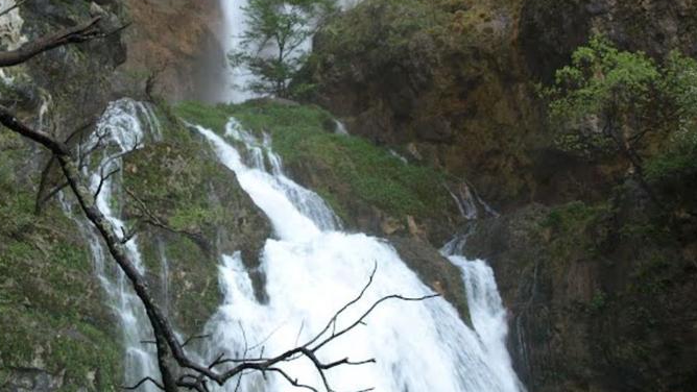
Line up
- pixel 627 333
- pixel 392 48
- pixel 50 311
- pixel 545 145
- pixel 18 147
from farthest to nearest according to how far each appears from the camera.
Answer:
pixel 392 48
pixel 545 145
pixel 627 333
pixel 18 147
pixel 50 311

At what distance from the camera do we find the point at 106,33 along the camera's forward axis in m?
3.09

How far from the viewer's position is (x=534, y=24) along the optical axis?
68.3ft

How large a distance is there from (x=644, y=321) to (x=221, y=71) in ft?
73.7

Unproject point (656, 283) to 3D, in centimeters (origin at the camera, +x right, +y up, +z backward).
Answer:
(548, -153, -1411)

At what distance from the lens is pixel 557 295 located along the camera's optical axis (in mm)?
15923

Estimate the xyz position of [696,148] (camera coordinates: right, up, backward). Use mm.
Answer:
(5960, 839, -13492)

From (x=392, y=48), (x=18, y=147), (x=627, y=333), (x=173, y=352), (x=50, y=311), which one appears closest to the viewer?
(x=173, y=352)

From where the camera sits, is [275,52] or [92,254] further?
[275,52]

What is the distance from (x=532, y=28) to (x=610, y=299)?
8.95 metres

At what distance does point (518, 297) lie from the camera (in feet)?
55.2

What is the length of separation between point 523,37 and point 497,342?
925 centimetres

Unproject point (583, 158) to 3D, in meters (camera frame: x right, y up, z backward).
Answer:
(5.88, 0.96, -19.51)

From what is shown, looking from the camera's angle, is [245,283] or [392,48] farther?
[392,48]

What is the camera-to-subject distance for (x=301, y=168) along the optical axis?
68.9ft

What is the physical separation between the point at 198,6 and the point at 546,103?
1763cm

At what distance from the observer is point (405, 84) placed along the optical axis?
2419cm

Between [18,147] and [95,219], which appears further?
[18,147]

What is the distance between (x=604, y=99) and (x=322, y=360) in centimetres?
783

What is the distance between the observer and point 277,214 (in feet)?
56.9

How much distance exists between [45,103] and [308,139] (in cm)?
1065

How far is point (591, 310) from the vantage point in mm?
15206

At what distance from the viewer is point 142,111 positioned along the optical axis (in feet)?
50.3
